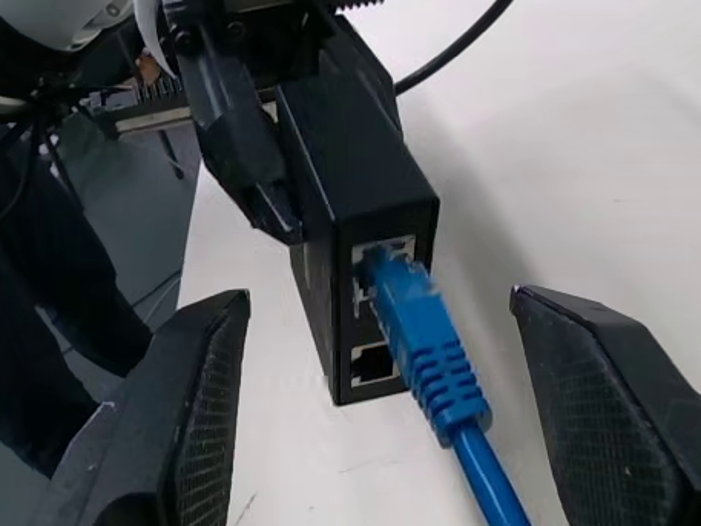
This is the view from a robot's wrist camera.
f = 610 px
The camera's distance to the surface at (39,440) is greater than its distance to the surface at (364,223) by 29 inches.
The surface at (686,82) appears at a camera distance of 10 inches.
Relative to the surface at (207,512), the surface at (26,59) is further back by 6 inches.
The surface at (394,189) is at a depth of 4 inches.
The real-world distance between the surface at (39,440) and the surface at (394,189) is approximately 35 inches.
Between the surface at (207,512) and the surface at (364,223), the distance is 2 inches.
